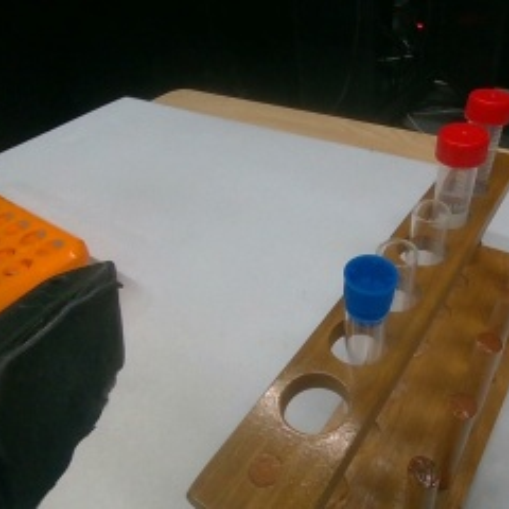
If this photo were flipped horizontally, which side would the blue cap at (370, 272) be on, left or right? Return JSON.
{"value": "left"}
Turned upside down by a half turn, would the image show the blue cap at (370, 272) in its left half? Return JSON.
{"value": "yes"}
